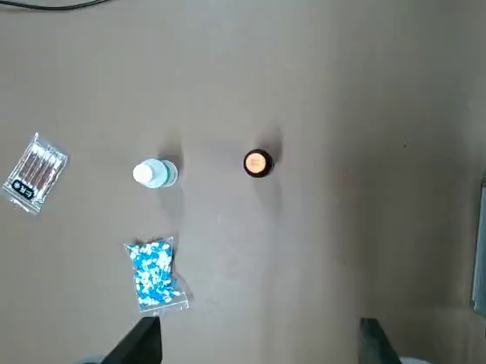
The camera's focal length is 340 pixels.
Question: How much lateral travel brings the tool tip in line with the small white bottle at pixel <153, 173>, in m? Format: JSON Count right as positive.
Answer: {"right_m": -0.191}

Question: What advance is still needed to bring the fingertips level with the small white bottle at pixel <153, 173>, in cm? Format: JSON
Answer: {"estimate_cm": 36.6}

